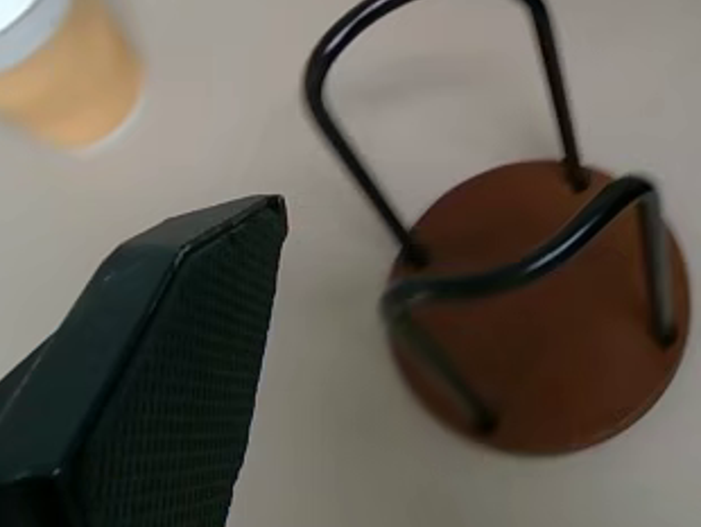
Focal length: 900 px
Give me the difference in range between point [175, 186] and point [227, 308], the first being farther. Measure in inches.
Answer: 11.4
Between point [222, 175] and point [582, 467], which is further from where the shot was taken?
Answer: point [222, 175]
Which object lies further away from the lens, point [48, 96] or point [193, 338]?
Answer: point [48, 96]
Distance of point [224, 245] from the lens? Measure in inches.
Answer: 3.5
